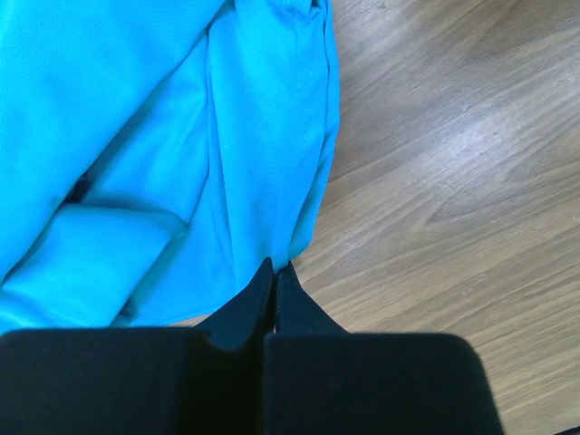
What's the camera depth reading for the spot at pixel <217, 302>? No need to be exact. Tell me briefly.

Roughly 217 millimetres.

Estimate the distance from the camera to the spot at pixel <294, 199>. No need to be exact. Tell me briefly.

167 millimetres.

What distance is the spot at pixel <224, 159> from the camera at? No need to be exact. Tell me briefly.

About 172 millimetres from the camera.

